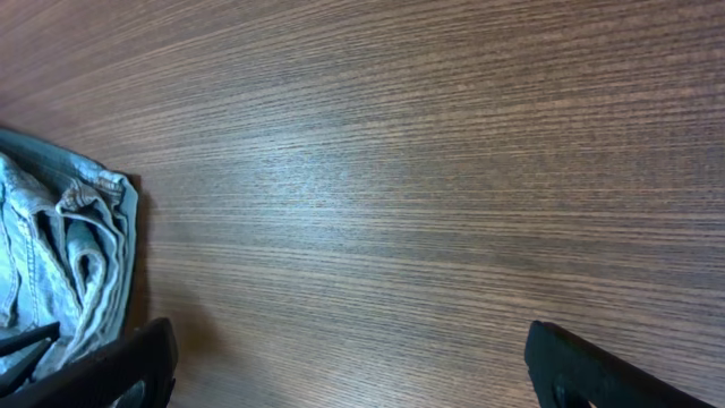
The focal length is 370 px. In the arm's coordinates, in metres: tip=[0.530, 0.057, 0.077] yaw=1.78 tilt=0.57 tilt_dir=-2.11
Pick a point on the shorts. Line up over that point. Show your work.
Shorts: pixel (57, 261)
Going straight down, the gripper lands at: (438, 268)
Gap right in the image ≈ -0.283 m
Gap up in the image ≈ -0.021 m
Image right, in the arm's axes = (cos(yaw), sin(yaw)) = (cos(1.78), sin(1.78)) = (-0.208, 0.978)
Image up, in the arm's axes = (-sin(yaw), cos(yaw)) = (-0.978, -0.208)
Move = gap right · image right + gap up · image up = -0.283 · (-0.208, 0.978) + (-0.021) · (-0.978, -0.208) = (0.079, -0.272) m
New position = tip + move = (0.530, 0.057) + (0.079, -0.272) = (0.609, -0.215) m
Length of the move = √(0.079² + (-0.272)²) = 0.283 m
Lined up before moving (within 0.02 m)? 0.283 ≥ 0.02, so no
